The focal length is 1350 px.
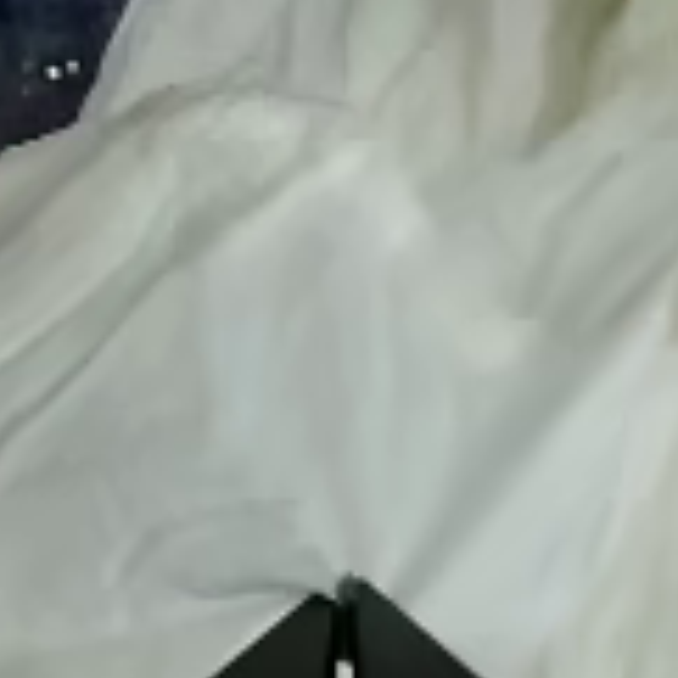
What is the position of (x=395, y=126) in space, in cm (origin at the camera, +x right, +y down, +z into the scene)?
(1.4, -5.1, 33.1)

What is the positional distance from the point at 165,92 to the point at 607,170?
121 millimetres

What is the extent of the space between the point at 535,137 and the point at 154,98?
100 mm

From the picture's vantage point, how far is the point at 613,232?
1.179 feet

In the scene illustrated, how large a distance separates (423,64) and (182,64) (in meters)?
0.059

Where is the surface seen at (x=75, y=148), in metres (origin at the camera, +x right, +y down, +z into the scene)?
(-0.058, -0.042, 0.297)

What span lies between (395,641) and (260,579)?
0.181 metres

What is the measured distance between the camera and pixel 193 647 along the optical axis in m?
0.317

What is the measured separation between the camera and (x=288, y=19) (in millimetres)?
312

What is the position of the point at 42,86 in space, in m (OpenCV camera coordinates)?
(-0.064, -0.054, 0.291)

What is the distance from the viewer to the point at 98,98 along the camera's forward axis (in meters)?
0.297

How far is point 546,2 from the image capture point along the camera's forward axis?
331 millimetres

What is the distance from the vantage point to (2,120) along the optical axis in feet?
0.947

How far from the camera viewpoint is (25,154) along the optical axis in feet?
0.959

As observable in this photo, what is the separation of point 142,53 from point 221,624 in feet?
0.441

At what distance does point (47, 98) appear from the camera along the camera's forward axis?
0.292m

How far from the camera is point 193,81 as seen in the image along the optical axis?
30.6 cm
